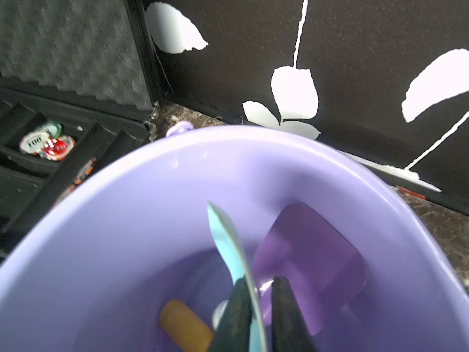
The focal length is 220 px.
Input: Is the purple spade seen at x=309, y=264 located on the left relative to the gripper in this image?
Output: no
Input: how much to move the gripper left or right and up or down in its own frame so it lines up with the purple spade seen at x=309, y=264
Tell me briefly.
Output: Shift 0.035 m right and 0.048 m down.
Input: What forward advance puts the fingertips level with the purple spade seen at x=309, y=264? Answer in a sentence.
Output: Projected onto the approach axis, the distance from the fingertips to the purple spade seen at x=309, y=264 comes to 0.050 m.
